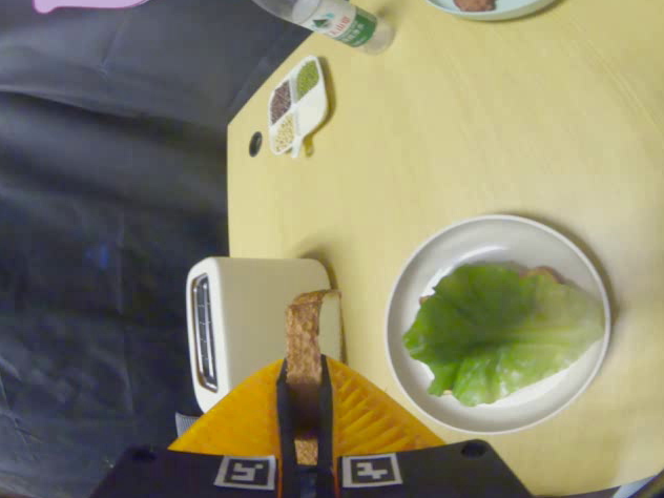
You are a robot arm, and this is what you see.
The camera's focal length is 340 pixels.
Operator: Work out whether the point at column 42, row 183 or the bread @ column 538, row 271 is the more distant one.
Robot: point at column 42, row 183
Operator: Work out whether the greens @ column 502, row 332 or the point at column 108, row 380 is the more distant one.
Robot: point at column 108, row 380
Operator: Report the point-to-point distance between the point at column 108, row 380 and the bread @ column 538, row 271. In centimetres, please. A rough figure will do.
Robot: 93
